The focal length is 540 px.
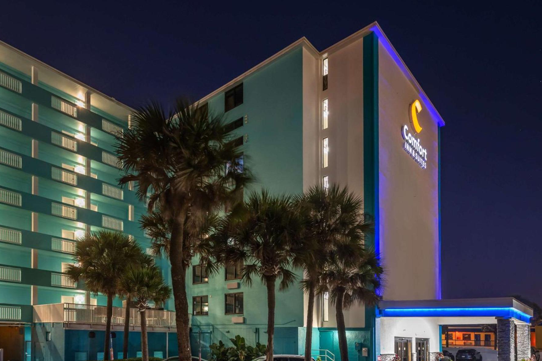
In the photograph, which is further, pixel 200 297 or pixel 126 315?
pixel 200 297

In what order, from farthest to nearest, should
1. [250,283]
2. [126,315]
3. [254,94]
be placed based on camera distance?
[254,94]
[126,315]
[250,283]

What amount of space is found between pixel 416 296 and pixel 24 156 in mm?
31399

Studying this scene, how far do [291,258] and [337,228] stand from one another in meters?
2.73

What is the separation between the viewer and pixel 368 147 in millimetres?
36058

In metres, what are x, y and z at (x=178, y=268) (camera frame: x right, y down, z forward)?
(-3.11, 2.96, 18.30)

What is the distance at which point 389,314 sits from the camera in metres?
34.3

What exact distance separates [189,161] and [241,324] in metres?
24.0

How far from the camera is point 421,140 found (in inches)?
1871

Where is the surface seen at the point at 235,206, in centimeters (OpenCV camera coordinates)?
(-131, 99, 2020)

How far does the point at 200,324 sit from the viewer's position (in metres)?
43.7

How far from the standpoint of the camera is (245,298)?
39933 mm

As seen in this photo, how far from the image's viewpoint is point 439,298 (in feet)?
160

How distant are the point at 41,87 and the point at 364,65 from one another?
85.5 feet

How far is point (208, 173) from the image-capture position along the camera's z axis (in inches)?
747

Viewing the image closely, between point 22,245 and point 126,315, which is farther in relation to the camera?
point 22,245

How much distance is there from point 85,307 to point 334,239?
63.4 feet

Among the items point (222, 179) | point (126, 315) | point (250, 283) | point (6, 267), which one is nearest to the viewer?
point (222, 179)

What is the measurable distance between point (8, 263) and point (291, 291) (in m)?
20.3

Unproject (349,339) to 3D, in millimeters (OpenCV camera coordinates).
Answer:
(4952, 10062, 34340)

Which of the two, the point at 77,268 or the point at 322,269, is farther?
the point at 77,268

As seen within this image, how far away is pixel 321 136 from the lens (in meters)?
39.6

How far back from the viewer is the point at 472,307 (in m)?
31.0
